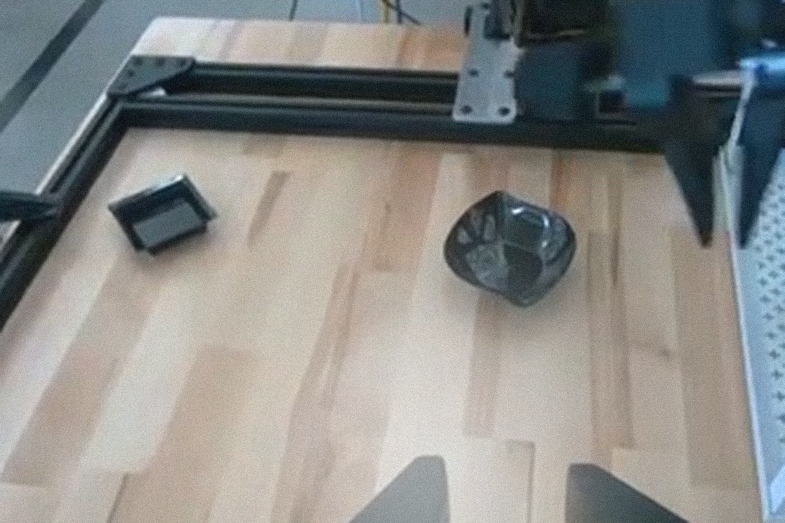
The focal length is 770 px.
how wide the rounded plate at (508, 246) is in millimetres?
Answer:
Around 83 mm
